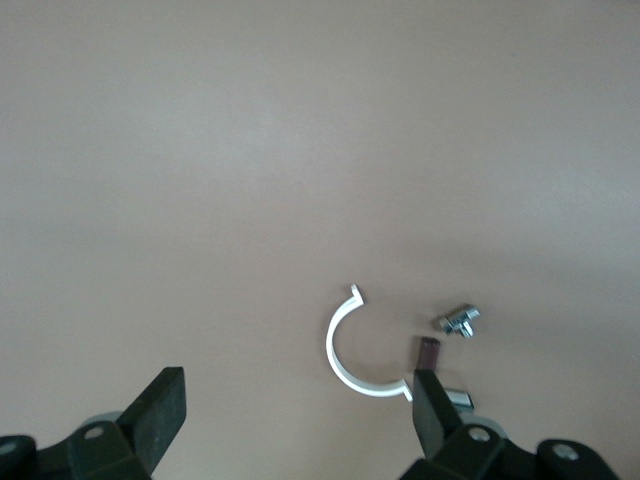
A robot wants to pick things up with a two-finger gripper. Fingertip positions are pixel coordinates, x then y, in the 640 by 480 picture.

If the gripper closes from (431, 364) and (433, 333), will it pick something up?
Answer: Yes

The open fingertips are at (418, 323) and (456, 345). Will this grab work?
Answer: No

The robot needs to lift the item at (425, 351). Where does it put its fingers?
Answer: [[412, 348], [442, 353]]

